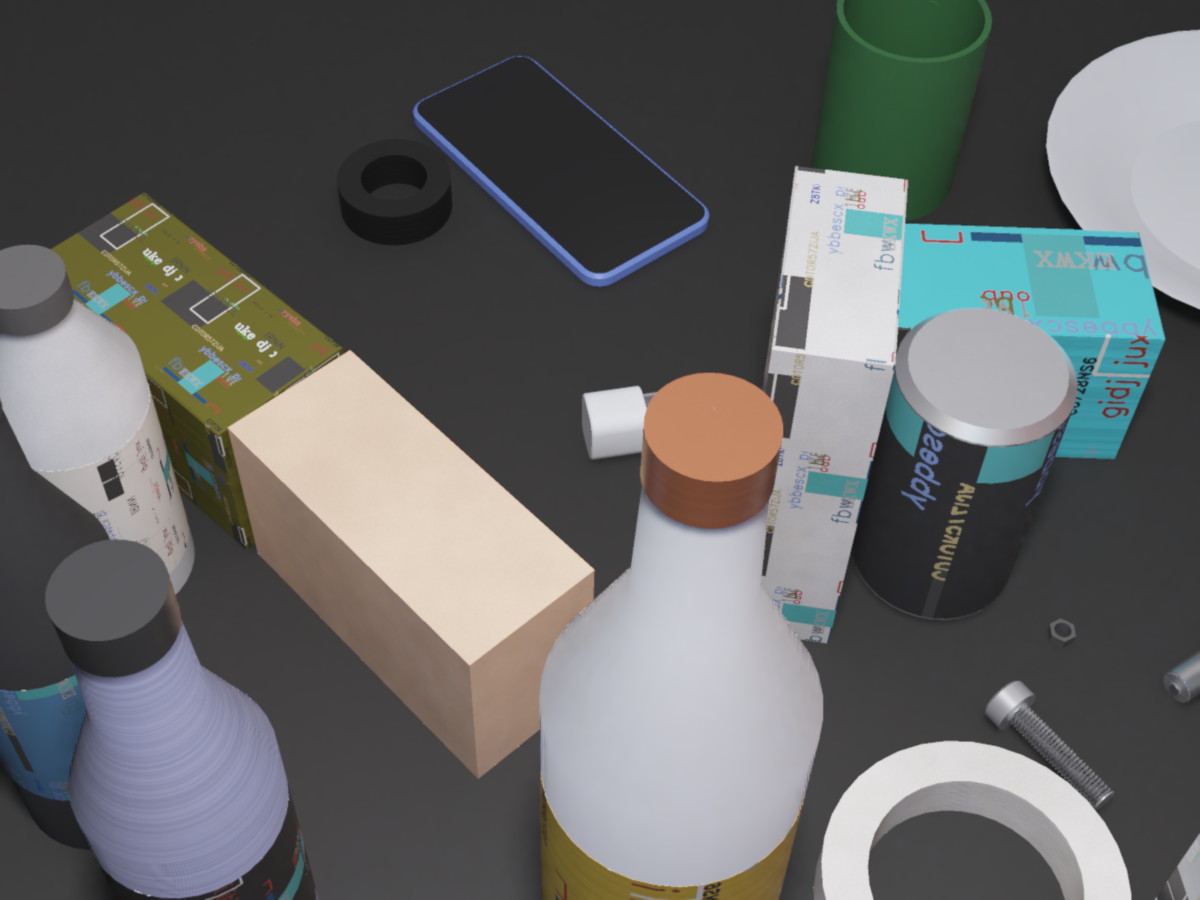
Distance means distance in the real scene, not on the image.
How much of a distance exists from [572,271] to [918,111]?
17.7 centimetres

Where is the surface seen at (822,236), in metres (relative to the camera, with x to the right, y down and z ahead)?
(0.077, -0.074, 0.583)

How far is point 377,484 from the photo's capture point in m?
0.624

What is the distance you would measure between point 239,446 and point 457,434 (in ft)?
0.421

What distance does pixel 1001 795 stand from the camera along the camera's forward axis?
2.039 ft

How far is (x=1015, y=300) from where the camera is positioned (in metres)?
0.693

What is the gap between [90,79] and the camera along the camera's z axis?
887mm

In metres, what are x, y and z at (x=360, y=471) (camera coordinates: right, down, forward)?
(-0.089, 0.008, 0.627)

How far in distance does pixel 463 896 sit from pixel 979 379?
264 mm

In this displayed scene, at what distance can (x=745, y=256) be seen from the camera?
2.681 feet

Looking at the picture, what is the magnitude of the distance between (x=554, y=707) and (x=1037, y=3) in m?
0.646

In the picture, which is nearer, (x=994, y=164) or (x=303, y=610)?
(x=303, y=610)

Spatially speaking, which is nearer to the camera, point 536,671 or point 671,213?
point 536,671

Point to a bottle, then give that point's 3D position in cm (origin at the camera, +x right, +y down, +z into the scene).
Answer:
[168,745], at (-11.5, 7.9, 45.1)

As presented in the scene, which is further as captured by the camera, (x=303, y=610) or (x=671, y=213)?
(x=671, y=213)

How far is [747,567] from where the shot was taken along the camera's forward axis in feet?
1.266

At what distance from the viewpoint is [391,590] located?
0.597 meters

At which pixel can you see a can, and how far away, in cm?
(961,460), 60.6 cm

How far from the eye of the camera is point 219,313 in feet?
2.236
